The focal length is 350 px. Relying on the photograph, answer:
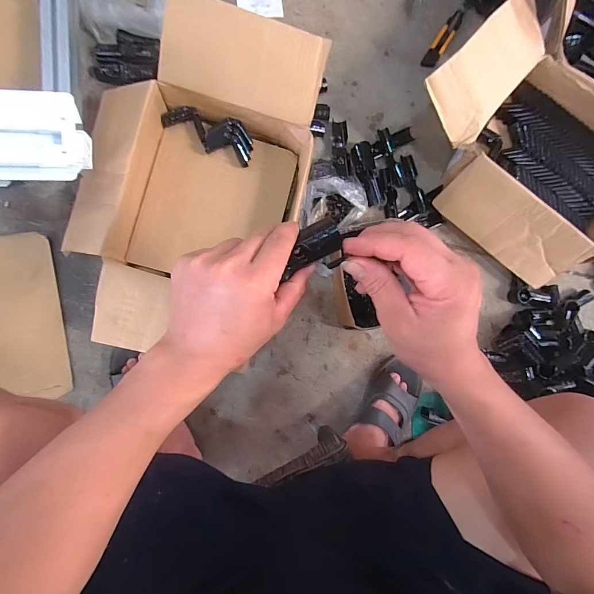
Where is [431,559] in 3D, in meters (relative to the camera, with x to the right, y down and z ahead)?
(0.151, 0.295, 0.387)

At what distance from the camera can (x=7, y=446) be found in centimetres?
27.8

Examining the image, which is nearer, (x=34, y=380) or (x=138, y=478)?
(x=138, y=478)

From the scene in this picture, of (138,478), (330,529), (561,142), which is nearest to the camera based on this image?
(138,478)

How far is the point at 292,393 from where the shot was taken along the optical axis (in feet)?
2.355

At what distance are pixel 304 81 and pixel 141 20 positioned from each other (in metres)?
0.369

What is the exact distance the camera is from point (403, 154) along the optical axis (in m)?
0.771

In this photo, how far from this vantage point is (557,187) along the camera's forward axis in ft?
2.441

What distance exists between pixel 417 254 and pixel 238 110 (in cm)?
54.1

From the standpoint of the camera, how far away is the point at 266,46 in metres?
0.568

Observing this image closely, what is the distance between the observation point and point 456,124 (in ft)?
2.147

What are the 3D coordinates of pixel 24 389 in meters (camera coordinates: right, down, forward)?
(-0.498, 0.169, 0.631)

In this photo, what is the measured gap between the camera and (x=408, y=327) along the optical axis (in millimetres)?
252

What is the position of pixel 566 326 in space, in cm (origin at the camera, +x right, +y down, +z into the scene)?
(58.3, 6.3, 74.8)

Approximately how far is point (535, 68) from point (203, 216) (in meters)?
0.756

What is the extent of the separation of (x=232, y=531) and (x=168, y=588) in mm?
79

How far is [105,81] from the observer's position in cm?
70.5

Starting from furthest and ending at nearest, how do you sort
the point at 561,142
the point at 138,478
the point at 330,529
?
1. the point at 561,142
2. the point at 330,529
3. the point at 138,478

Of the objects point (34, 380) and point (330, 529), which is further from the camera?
point (34, 380)

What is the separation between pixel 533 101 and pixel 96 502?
39.64 inches

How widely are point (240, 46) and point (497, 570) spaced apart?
79.6 cm

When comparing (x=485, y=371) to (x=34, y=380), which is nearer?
(x=485, y=371)

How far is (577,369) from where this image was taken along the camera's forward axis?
2.283 ft
